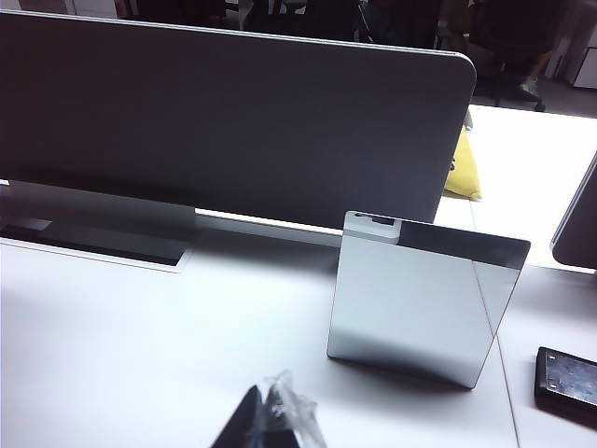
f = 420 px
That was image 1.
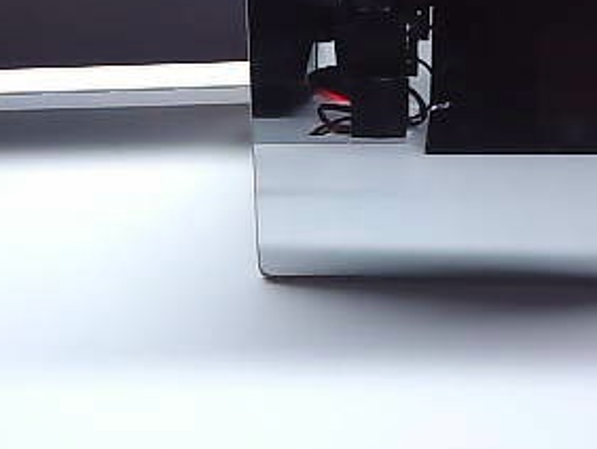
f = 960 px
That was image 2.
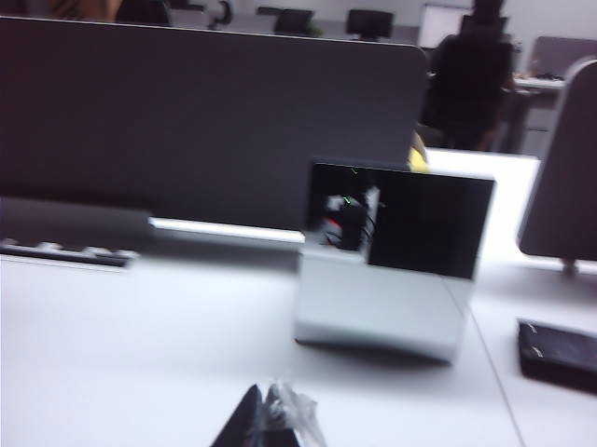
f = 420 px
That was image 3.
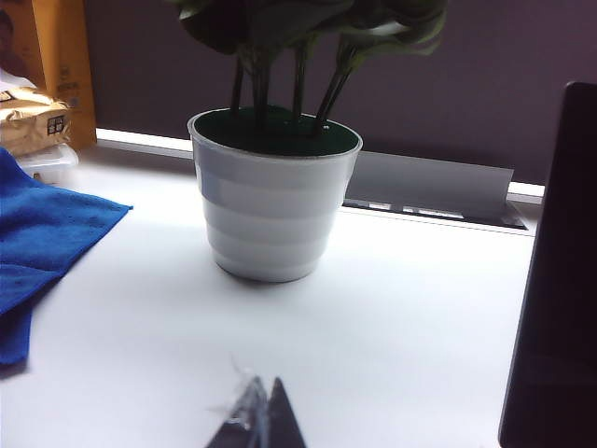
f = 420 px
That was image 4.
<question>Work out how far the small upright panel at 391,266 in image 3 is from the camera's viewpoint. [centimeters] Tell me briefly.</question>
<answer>48.4 cm.</answer>
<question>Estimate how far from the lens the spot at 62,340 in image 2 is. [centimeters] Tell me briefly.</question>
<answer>It's roughly 42.3 cm from the lens.</answer>
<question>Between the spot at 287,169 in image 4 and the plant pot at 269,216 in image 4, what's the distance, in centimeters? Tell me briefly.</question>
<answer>Estimated: 4.8 cm.</answer>
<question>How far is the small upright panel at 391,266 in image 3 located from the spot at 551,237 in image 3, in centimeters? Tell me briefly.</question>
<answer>They're about 40.0 cm apart.</answer>
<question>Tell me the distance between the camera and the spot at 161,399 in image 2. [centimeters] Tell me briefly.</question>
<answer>Roughly 38.6 cm from the viewpoint.</answer>
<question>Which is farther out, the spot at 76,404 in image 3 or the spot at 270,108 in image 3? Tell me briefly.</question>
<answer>The spot at 270,108 in image 3, it's more distant.</answer>
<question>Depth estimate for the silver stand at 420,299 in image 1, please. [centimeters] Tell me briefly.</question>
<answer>Roughly 50.8 cm.</answer>
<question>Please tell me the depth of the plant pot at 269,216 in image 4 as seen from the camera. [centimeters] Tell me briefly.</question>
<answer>I'd say 35.5 cm.</answer>
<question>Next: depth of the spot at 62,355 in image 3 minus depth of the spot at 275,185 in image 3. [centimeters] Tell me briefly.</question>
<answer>Approximately -23.5 cm.</answer>
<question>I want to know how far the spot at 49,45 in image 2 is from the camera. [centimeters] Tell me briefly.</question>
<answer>About 67.7 cm from the camera.</answer>
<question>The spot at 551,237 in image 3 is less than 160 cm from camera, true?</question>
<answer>Yes.</answer>
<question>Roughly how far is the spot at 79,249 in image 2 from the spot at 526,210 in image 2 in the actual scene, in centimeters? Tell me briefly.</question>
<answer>My estimate is 22.2 cm.</answer>
